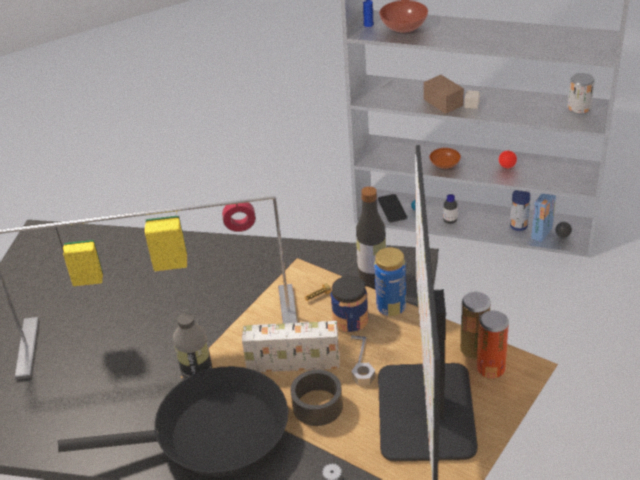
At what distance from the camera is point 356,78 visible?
3.287m

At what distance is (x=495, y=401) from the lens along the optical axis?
5.904ft

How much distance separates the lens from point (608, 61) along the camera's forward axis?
9.507 feet

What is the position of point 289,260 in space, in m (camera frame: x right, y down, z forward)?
(-0.066, 0.044, 2.134)

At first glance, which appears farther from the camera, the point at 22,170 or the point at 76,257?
the point at 22,170

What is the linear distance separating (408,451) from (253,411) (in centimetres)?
29.8

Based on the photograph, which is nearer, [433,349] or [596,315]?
[433,349]

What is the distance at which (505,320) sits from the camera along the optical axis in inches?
69.57

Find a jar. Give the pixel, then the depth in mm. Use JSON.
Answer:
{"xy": [390, 281], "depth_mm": 1913}

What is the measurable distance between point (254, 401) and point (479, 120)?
63.56 inches

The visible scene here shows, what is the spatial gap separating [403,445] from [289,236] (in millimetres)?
1897

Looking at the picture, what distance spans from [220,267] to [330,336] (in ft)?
1.318

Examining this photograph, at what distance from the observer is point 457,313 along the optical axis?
3.217m

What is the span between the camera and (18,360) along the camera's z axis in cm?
194.4

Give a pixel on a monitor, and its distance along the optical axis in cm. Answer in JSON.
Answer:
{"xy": [409, 383], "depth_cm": 183.3}

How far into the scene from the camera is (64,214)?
375.8 centimetres

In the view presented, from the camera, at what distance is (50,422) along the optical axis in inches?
72.29

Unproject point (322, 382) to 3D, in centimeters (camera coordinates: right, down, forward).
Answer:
(0.5, 26.5, 183.2)
